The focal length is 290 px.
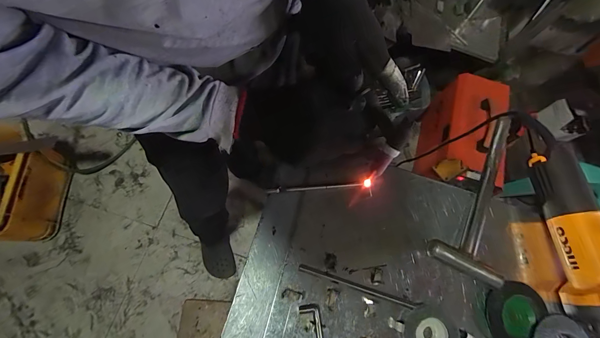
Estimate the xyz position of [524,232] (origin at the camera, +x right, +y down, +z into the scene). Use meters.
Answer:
(0.333, 0.095, 0.429)

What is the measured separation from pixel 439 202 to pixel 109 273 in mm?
1228

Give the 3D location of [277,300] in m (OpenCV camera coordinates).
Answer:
(-0.027, 0.156, 0.343)

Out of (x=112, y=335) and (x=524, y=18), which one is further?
(x=524, y=18)

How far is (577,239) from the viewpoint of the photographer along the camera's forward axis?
1.166 feet

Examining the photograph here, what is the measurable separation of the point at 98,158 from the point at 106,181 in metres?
0.12

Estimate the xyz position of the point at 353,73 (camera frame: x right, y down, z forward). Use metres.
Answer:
(0.066, -0.117, 0.353)

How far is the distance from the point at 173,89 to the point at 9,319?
134.5cm

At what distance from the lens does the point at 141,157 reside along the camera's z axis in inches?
51.76

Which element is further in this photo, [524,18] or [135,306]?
[524,18]

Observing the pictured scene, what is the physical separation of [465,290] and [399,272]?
89mm

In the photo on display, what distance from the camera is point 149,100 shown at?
1.017ft

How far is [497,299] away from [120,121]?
0.49 meters

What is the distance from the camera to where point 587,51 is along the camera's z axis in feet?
4.08

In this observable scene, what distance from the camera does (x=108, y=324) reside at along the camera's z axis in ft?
3.57

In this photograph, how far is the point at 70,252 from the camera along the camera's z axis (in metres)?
1.14

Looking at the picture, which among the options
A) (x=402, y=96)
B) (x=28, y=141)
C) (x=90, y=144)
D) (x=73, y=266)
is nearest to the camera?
(x=402, y=96)

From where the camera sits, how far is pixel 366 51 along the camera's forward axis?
34.5 centimetres

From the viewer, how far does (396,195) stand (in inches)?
15.72

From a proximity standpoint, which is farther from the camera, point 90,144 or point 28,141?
point 90,144

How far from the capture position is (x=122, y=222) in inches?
46.99

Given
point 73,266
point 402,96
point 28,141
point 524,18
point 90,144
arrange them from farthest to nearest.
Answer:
point 524,18 > point 90,144 > point 73,266 > point 28,141 > point 402,96

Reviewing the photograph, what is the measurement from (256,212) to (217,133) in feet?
3.01
